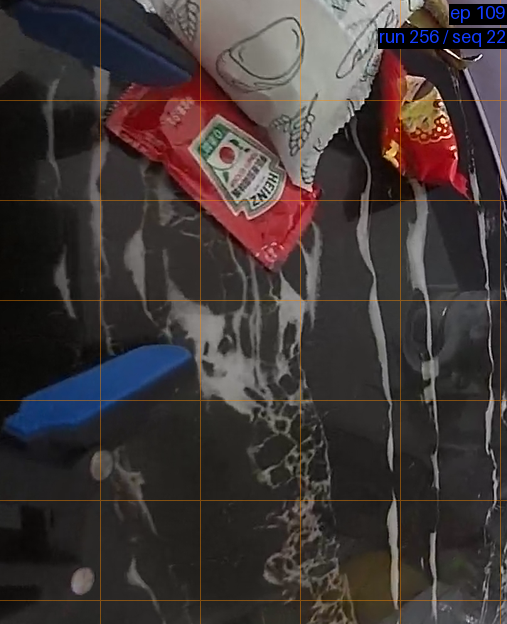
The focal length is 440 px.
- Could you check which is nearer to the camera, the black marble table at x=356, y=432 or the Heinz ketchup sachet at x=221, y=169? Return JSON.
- {"estimate": "Heinz ketchup sachet"}
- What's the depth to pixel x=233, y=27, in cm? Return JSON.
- {"estimate_cm": 9.9}
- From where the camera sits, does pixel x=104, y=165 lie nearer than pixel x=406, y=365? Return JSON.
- {"estimate": true}
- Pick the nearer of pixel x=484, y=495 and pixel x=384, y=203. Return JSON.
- {"estimate": "pixel x=384, y=203"}
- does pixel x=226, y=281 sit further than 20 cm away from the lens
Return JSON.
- {"estimate": false}
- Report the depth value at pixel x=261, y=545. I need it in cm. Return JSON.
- {"estimate_cm": 15.6}
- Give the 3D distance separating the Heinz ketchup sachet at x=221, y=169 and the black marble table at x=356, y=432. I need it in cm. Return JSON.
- {"estimate_cm": 11.6}
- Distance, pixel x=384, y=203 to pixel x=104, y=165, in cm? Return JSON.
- {"estimate_cm": 11.4}
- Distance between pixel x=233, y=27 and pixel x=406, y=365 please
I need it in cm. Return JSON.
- {"estimate_cm": 15.1}
